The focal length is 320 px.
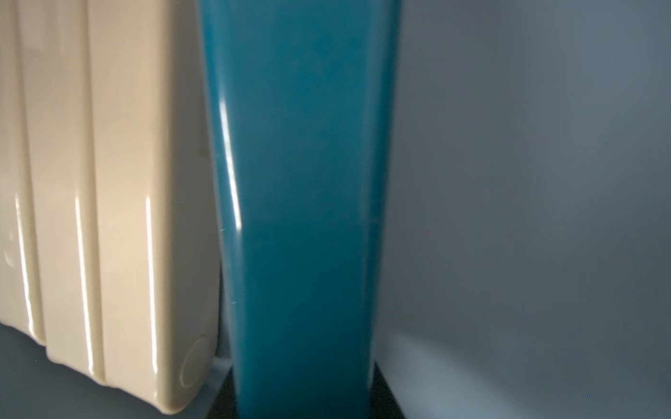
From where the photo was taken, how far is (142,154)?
0.286 ft

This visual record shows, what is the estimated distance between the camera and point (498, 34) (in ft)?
0.277

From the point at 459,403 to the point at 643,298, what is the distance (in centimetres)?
5.8

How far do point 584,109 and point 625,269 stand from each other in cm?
4.1

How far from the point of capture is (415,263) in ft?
0.342

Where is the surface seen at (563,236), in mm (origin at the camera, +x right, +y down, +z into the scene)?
(62, 7, 93)

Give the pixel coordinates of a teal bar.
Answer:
[301,153]

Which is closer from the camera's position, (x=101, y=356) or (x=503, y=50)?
(x=503, y=50)

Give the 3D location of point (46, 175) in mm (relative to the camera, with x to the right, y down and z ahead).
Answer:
(-95, -10, 98)

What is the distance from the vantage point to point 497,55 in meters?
0.086

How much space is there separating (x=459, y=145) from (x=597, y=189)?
0.116 ft

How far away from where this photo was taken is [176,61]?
0.083 m

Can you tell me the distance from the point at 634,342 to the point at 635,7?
80mm

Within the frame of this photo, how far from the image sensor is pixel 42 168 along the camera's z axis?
0.322 feet

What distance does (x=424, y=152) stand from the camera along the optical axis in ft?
0.314

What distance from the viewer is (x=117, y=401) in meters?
0.124

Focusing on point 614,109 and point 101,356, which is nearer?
point 614,109
